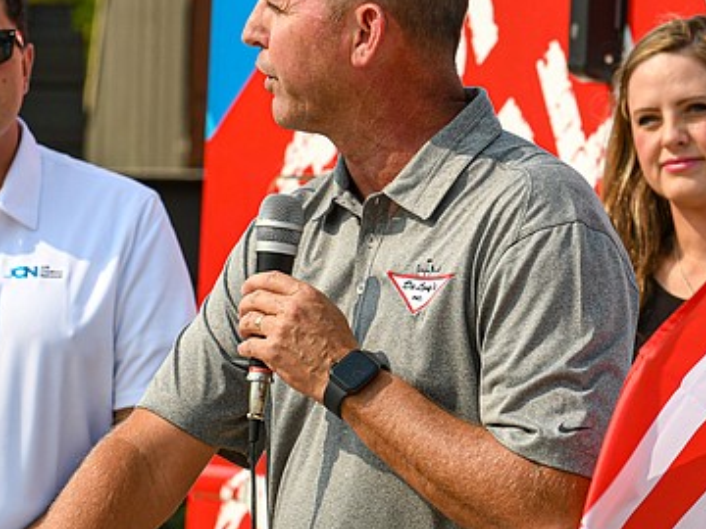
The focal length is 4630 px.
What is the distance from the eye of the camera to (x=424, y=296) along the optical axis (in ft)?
18.1

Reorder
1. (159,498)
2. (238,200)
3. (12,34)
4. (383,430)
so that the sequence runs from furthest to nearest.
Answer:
(238,200), (12,34), (159,498), (383,430)

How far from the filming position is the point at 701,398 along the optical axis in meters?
5.64

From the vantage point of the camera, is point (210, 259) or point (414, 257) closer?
point (414, 257)

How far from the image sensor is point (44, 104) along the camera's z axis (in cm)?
1896

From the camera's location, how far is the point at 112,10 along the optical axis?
2960 centimetres

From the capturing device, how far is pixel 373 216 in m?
5.77

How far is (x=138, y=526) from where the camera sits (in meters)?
6.30

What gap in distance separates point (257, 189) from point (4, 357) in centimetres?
324

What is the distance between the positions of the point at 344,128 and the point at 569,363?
571 millimetres

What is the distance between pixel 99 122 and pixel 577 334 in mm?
24577

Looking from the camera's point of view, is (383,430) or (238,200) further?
(238,200)

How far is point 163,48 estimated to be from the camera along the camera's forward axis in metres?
28.1

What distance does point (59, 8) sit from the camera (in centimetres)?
2150

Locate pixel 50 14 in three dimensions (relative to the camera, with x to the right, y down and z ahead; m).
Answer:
(-1.39, -1.15, 21.33)

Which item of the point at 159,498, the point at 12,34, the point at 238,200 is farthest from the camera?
the point at 238,200

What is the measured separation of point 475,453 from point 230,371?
35.0 inches

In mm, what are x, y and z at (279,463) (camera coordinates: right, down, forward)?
(-94, 254, 5910)

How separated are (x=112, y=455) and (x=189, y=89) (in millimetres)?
20051

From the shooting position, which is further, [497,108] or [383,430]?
[497,108]

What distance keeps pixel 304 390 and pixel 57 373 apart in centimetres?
245

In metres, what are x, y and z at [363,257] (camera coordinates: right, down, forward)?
(0.01, -0.01, 5.75)

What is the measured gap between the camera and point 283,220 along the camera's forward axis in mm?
5770
